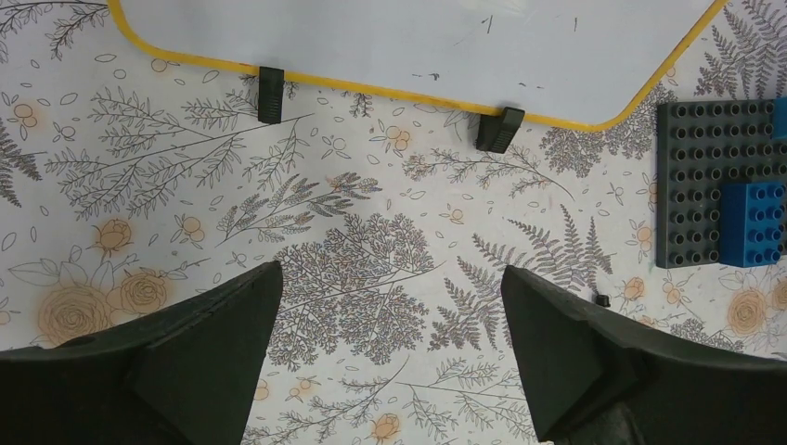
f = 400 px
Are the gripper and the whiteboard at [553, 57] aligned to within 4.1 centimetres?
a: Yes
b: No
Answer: b: No
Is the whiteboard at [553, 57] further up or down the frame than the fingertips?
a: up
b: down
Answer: a: up
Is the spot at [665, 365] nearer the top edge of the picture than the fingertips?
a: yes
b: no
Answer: b: no
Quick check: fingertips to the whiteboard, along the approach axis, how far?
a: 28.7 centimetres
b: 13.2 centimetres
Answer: b: 13.2 centimetres
